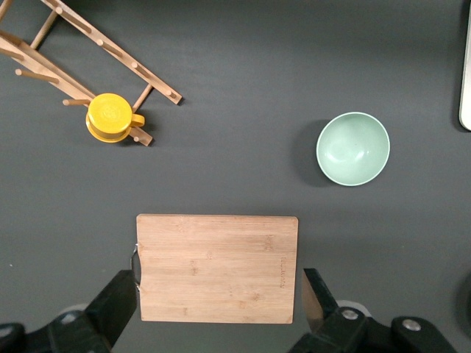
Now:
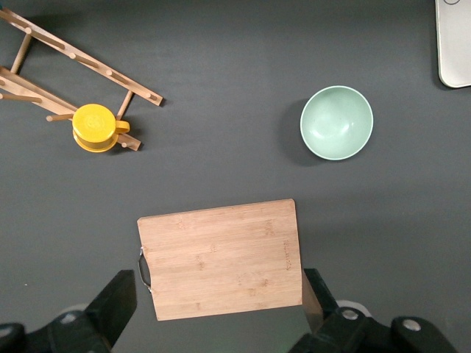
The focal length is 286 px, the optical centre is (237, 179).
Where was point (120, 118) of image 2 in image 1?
[135, 111]
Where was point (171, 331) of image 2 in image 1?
[154, 332]
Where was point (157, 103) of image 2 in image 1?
[175, 101]
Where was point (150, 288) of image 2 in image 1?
[139, 287]
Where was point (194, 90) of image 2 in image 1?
[215, 93]
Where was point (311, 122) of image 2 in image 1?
[327, 144]
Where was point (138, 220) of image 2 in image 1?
[138, 217]
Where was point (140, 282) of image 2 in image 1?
hidden
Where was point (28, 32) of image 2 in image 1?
[58, 11]
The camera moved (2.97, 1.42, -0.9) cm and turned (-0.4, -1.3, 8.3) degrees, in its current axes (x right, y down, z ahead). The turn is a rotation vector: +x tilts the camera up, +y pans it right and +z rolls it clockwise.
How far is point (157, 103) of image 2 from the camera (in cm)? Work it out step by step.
Same point in image 1: (175, 101)
Lens distortion: small
Without the rotation = (175, 101) rotated by (0.4, 1.3, -8.3) degrees = (171, 109)
Shift in x = 171 - 157 = 14 px
Pixels from centre = 171 - 237 = -66 px
Depth = (focal length * move right - pixels from centre * move ahead) / shift = (286 * 2.97 - (-66) * (-0.9)) / 14 = (849.42 - 59.4) / 14 = 790.02 / 14 = 56.4 cm
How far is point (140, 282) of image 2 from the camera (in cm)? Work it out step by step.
Same point in image 1: hidden, so can't triangulate
Estimated depth ≈ 63.3 cm
